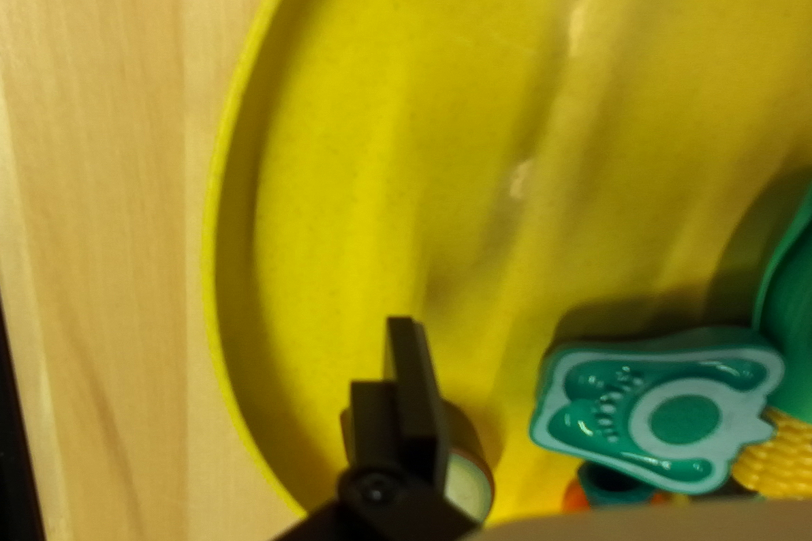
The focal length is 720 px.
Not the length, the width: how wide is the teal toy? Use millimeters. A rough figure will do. Just about 55 mm.
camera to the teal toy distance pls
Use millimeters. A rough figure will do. It's roughly 183 mm from the lens.
